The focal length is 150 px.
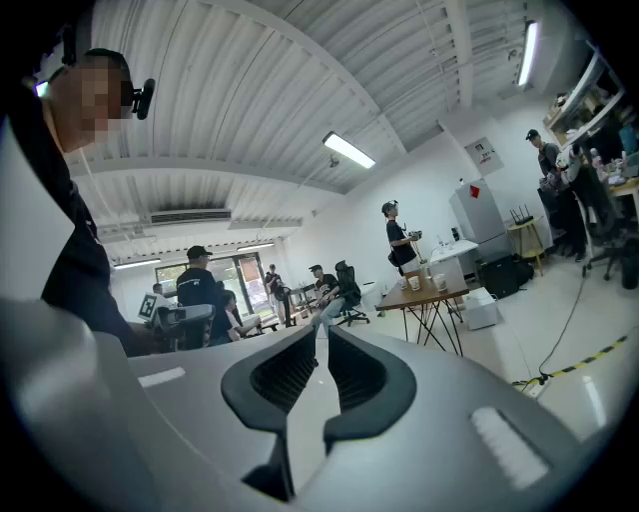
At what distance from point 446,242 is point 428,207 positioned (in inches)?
28.32

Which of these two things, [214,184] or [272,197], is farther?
[272,197]

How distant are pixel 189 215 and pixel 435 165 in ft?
14.515

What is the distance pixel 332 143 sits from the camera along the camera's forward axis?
1615 mm

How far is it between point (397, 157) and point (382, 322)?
3.169 meters

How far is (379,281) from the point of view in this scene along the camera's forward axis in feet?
10.640

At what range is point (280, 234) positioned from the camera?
5.346 m

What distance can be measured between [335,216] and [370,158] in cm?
191.7

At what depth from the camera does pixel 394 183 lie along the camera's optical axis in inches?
109.79

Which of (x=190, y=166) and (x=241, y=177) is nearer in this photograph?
(x=190, y=166)

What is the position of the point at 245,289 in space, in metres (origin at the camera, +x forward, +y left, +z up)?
(4.745, 2.615, -1.340)

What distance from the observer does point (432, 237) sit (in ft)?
7.955

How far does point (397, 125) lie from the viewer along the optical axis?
1977 millimetres

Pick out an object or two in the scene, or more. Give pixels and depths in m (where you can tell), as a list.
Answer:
- thin slit (322, 336)
- table (424, 293): 0.851 m

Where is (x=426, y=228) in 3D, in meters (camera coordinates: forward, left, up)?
(2.481, -1.967, 0.407)

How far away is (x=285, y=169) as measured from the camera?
2.364 meters

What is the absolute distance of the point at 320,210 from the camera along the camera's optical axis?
167.57 inches

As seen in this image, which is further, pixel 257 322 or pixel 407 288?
pixel 257 322
